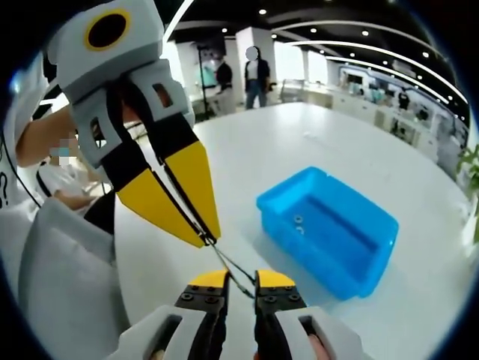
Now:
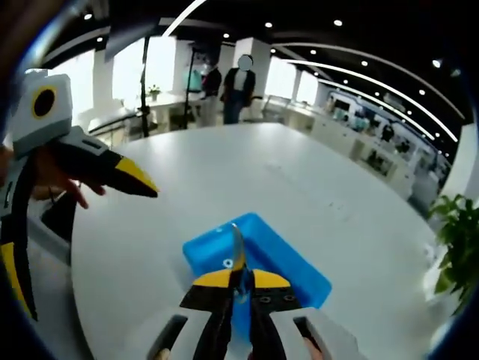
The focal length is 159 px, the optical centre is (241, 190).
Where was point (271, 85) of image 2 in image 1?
[281, 70]
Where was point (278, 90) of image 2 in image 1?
[289, 73]
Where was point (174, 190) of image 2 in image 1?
[223, 167]
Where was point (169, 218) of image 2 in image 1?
[225, 191]
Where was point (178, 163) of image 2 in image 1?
[218, 145]
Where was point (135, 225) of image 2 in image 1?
hidden
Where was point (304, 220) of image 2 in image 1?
[353, 178]
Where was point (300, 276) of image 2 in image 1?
[368, 223]
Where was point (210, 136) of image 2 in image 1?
[241, 120]
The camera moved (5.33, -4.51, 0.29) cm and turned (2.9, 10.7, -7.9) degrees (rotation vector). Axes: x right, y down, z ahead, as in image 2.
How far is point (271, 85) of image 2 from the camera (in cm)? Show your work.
Match in image 1: (281, 70)
Lens distortion: too large to triangulate
Depth ~ 363.5 cm
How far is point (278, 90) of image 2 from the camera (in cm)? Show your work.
Match in image 1: (289, 73)
Lens distortion: too large to triangulate
Depth ~ 378.5 cm
